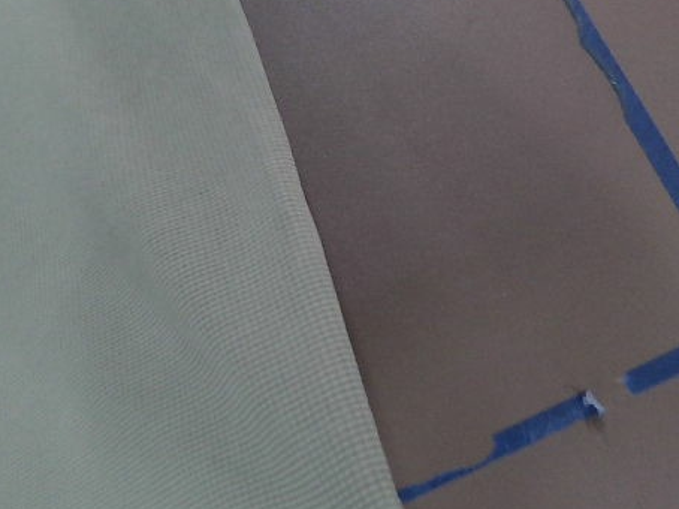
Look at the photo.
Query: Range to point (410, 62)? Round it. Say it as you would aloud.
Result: Fourteen inches.
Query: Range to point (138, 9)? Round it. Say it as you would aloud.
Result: Fifteen inches.
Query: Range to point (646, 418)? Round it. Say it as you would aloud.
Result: Twelve inches.
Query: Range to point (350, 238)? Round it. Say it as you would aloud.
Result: Fourteen inches.
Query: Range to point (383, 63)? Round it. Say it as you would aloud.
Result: Fourteen inches.
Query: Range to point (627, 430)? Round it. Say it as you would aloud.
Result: Twelve inches.
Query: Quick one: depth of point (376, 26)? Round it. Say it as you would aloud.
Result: Fifteen inches.
